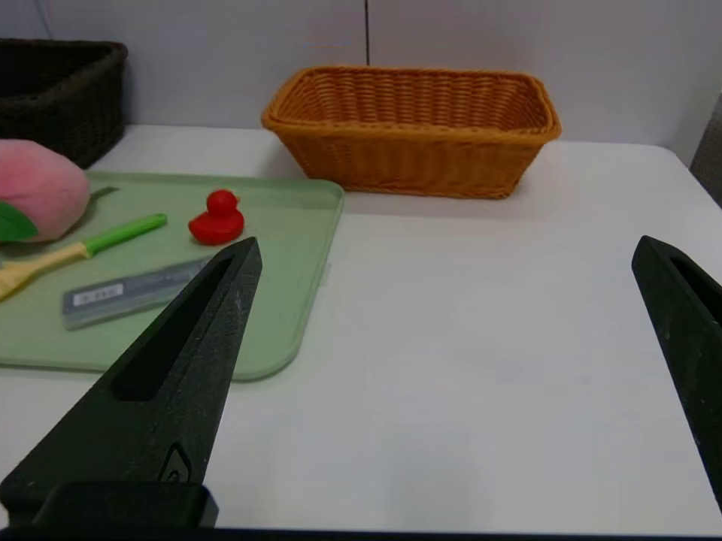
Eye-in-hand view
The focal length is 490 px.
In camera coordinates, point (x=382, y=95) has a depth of 61 centimetres.
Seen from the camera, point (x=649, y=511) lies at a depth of 25 centimetres.
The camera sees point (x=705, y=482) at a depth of 26 centimetres.
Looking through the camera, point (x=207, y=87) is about 66 centimetres away.
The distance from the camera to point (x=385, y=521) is 26 centimetres.
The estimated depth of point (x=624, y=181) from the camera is 53 centimetres.
